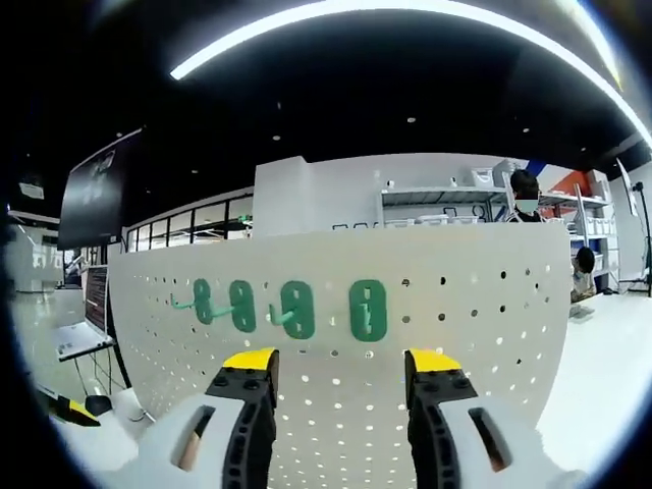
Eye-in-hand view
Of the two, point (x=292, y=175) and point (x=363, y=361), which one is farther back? point (x=292, y=175)
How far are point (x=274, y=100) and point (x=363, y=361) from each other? 100.9 inches
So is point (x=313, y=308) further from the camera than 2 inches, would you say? yes
